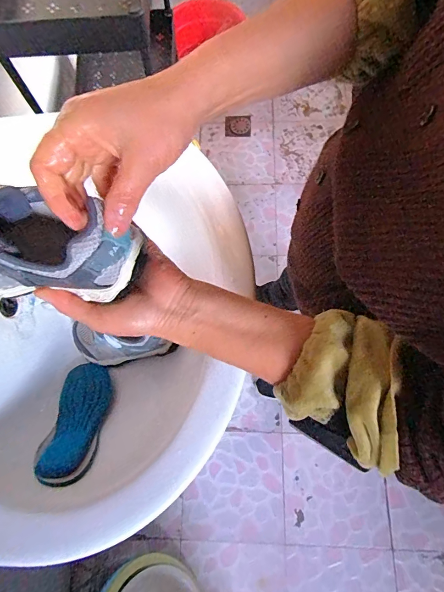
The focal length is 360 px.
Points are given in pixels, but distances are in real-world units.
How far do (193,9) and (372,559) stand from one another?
1.800m

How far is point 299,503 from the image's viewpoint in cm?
101.8

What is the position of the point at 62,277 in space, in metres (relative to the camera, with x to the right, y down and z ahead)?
(-0.109, -0.013, 0.243)

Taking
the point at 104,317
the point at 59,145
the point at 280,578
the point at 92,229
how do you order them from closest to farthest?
the point at 59,145
the point at 92,229
the point at 104,317
the point at 280,578

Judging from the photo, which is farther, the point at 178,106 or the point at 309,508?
the point at 309,508

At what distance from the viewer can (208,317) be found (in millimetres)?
272

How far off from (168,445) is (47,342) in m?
0.256

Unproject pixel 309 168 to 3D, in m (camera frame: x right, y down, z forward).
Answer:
(0.323, -0.472, 1.320)

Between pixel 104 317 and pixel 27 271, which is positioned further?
pixel 104 317

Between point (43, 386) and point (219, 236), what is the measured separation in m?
0.332

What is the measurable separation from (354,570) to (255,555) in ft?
0.882

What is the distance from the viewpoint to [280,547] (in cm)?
100.2

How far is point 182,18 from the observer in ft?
4.056

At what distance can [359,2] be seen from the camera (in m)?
0.217

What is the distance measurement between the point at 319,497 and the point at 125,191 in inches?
42.79

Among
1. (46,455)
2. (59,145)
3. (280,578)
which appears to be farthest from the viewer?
(280,578)

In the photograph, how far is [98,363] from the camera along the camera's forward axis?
20.21 inches

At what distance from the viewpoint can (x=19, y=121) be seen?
1.620 feet

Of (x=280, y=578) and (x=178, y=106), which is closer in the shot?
(x=178, y=106)

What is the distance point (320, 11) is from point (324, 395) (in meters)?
0.246

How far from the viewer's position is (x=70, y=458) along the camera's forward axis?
410 mm

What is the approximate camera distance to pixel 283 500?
3.354 ft

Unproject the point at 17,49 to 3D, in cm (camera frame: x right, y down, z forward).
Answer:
(-26.9, -32.5, 47.1)
